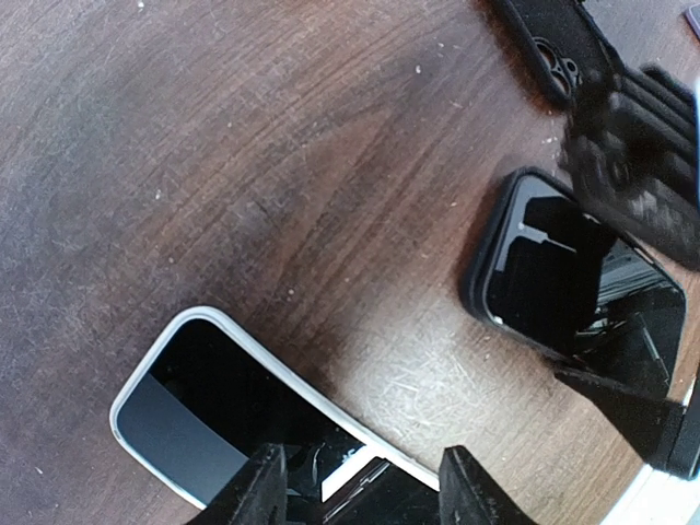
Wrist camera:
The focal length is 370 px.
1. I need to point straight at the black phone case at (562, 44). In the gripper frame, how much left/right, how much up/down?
Aligning the claw with the black phone case at (562, 44) in the gripper frame takes 12 centimeters to the right and 14 centimeters up.
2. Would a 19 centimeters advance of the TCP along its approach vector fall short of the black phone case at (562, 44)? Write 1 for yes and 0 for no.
0
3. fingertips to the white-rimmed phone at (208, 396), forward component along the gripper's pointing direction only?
Something like 3 centimeters.
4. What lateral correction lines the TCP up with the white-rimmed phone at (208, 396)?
6 centimeters to the left to line up with the white-rimmed phone at (208, 396).
